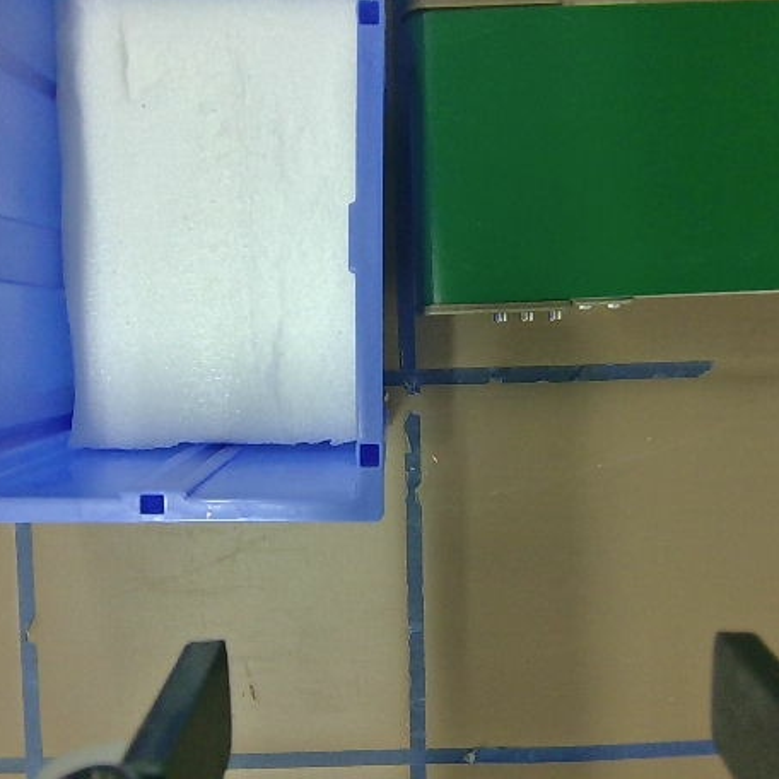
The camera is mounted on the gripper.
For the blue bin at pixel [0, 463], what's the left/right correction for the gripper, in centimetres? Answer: Left by 21.1 centimetres.
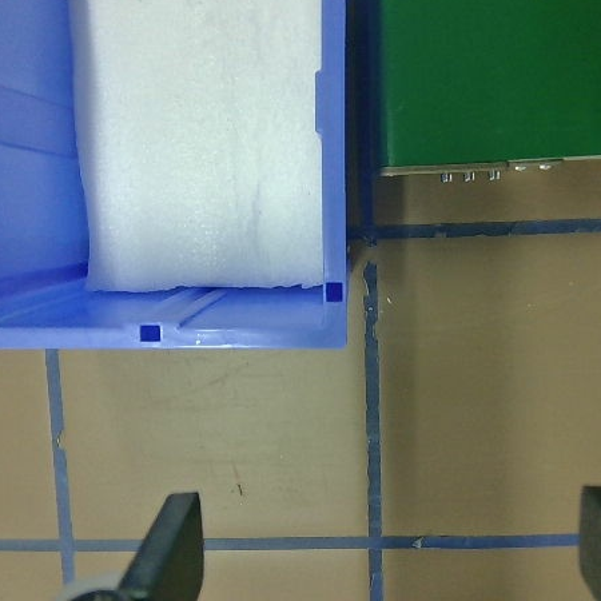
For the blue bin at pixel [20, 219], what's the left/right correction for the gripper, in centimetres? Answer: Left by 19.8 centimetres.
